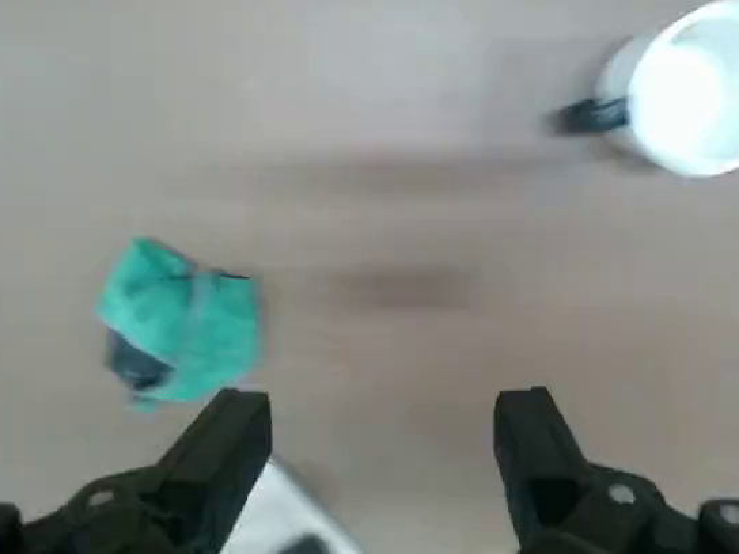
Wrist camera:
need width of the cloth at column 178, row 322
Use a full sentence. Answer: Edge to edge, the cloth at column 178, row 322 spans 130 millimeters.
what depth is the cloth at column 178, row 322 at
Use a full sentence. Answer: From the lens, the cloth at column 178, row 322 is about 406 millimeters away.
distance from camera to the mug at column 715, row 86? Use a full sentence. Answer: The mug at column 715, row 86 lies at roughly 355 millimeters from the camera.
